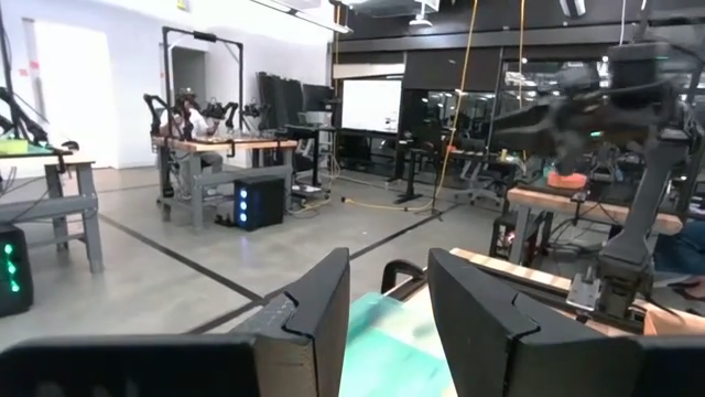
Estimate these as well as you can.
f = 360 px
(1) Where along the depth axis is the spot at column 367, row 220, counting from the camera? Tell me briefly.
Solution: Maybe 3.62 m.
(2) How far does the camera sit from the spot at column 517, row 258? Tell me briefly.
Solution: Looks like 2.11 m.
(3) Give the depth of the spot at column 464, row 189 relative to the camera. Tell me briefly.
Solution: 4.70 m or so.
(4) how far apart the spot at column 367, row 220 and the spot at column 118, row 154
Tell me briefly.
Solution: ~3.38 m
